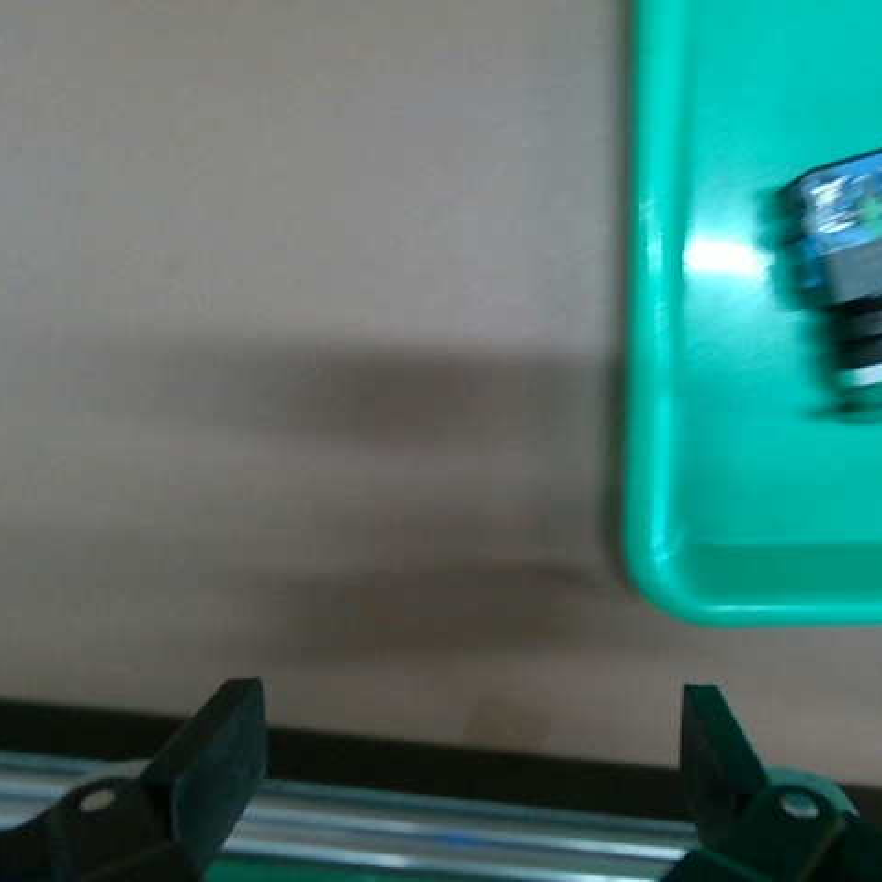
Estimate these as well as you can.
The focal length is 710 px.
Euclidean distance to the green tray at pixel (776, 513) from fingertips - 13.5 cm
